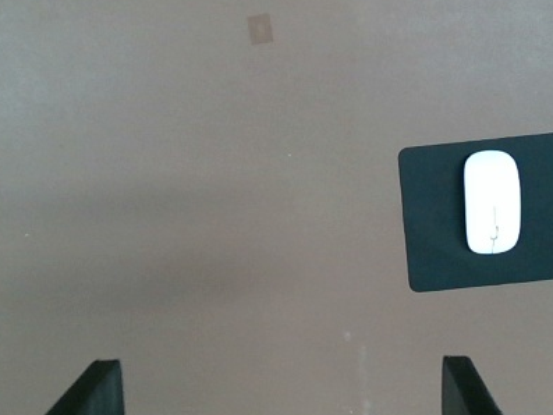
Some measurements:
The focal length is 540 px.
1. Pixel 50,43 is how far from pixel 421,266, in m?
0.468 m
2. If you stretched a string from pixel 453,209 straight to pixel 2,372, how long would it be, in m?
0.550 m
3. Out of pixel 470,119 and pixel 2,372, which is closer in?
Pixel 470,119
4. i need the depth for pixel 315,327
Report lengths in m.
0.619 m
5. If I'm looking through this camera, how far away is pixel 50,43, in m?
0.582 m
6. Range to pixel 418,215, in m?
0.582 m
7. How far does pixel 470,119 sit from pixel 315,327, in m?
0.287 m
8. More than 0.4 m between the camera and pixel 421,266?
Yes
